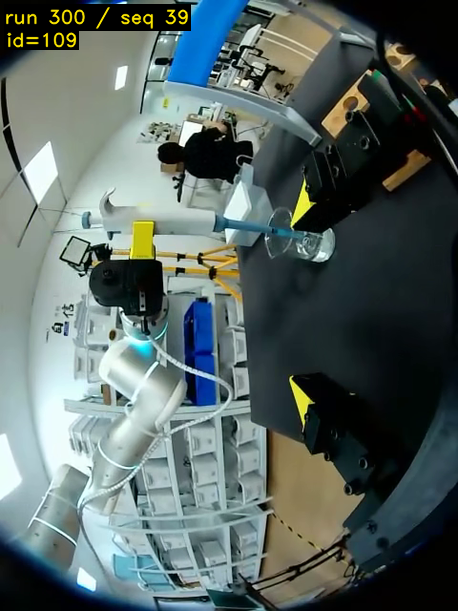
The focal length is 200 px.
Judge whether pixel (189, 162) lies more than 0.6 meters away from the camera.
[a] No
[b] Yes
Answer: [b]
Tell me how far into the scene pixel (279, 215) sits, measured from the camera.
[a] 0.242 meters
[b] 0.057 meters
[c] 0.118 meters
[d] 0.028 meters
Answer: [a]
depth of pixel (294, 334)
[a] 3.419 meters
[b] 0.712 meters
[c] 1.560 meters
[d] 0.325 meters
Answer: [d]
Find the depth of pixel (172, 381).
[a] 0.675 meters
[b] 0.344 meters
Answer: [b]
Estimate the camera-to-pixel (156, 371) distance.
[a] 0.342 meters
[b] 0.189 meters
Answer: [a]
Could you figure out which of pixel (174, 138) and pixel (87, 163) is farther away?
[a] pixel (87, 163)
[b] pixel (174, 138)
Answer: [b]
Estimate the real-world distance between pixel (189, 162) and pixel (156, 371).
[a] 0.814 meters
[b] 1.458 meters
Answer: [b]
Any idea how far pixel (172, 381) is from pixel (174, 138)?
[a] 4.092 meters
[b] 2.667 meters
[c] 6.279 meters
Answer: [a]
